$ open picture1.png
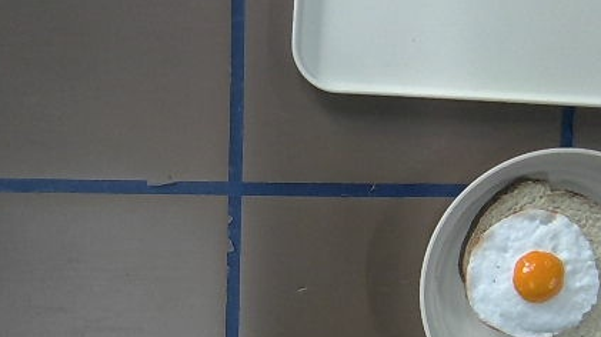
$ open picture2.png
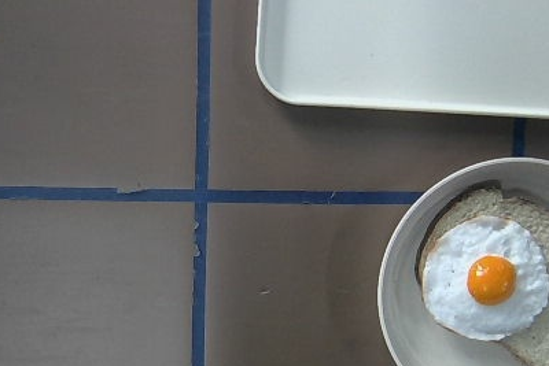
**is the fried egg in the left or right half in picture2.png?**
right

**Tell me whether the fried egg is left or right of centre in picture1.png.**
right

